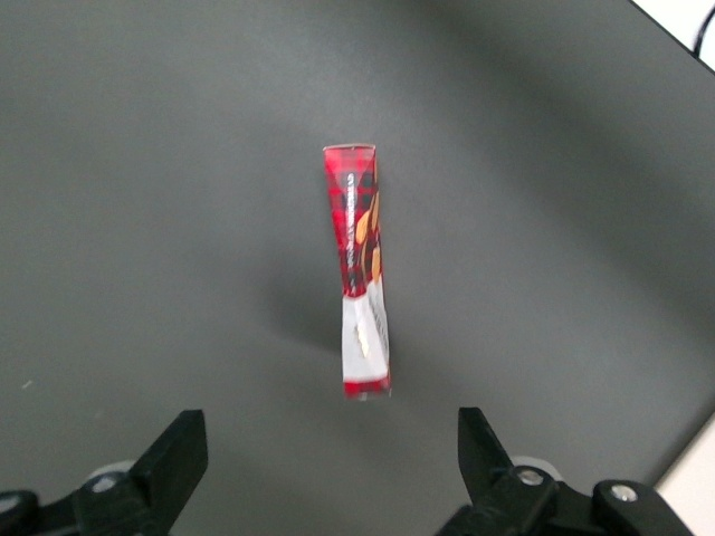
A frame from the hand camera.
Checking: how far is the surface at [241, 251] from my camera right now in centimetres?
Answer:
It's roughly 45.6cm from the lens.
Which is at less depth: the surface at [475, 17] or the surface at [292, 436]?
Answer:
The surface at [475, 17] is closer to the camera.
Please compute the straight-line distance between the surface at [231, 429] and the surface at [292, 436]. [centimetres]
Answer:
About 6.9cm apart.
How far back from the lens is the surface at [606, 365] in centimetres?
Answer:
I'd estimate 47.7cm.
